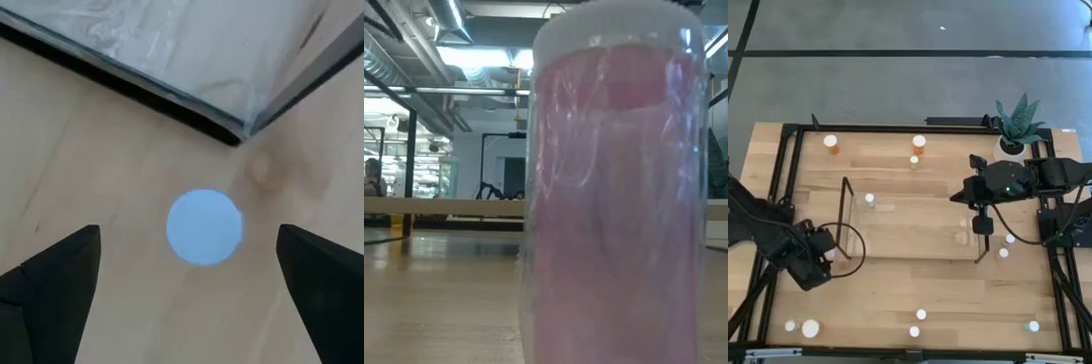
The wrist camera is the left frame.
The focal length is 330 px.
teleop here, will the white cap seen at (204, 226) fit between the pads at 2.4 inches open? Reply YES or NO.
YES.
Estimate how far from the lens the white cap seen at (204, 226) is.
The white cap seen at (204, 226) sits about 4.4 inches away.
